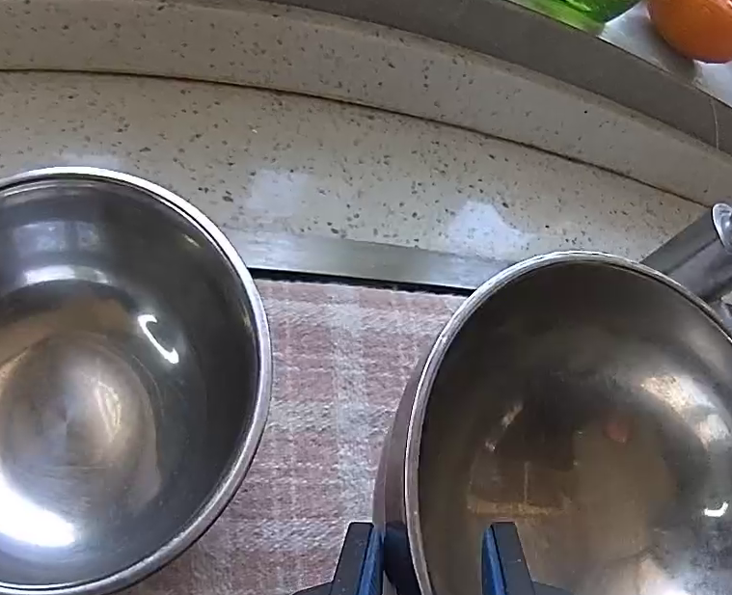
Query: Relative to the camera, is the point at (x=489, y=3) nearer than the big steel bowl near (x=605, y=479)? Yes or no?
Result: No
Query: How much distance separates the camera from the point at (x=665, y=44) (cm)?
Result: 34 cm
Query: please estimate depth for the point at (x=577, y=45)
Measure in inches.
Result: 12 in
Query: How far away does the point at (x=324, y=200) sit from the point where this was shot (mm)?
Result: 281 mm
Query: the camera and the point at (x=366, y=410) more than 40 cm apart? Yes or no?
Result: No
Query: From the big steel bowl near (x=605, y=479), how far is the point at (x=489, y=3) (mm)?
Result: 241 mm
